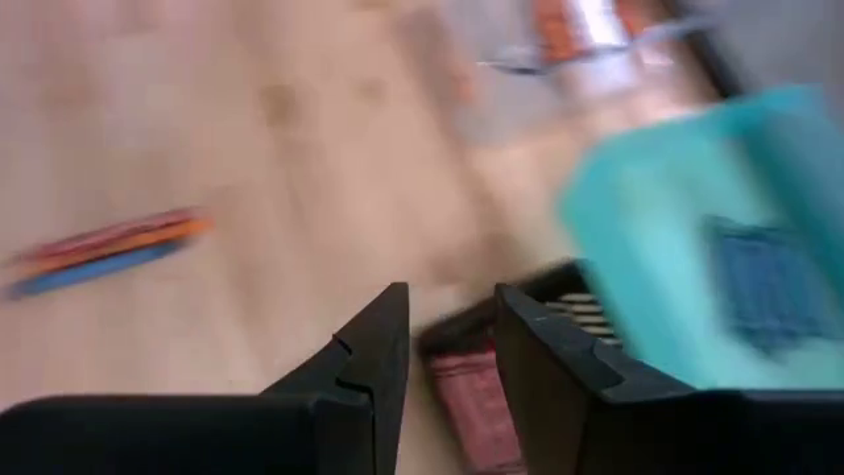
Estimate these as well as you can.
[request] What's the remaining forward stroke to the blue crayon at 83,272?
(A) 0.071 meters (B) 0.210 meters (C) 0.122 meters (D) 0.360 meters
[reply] C
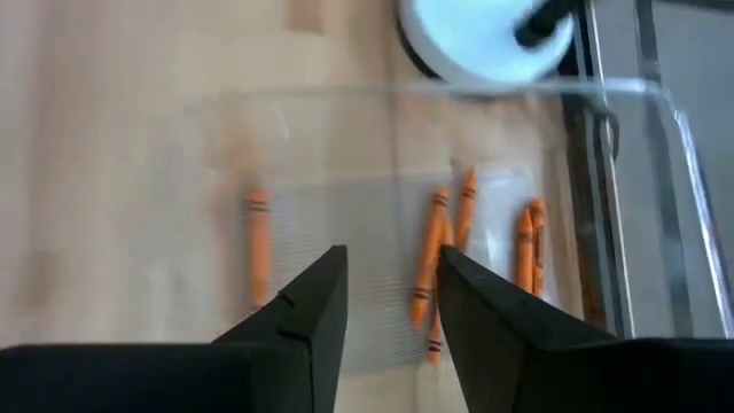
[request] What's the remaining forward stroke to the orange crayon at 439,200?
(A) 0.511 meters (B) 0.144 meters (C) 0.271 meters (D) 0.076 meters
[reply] B
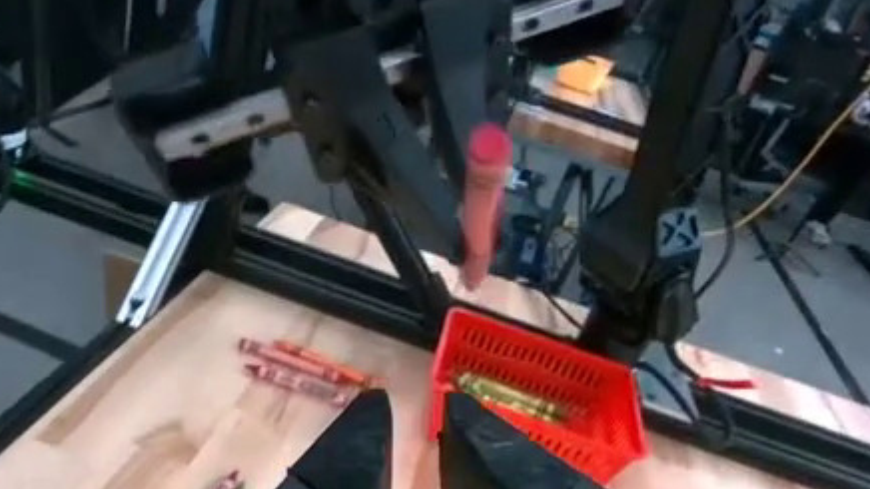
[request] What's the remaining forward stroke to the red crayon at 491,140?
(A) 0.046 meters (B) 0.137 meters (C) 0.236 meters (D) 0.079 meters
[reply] A
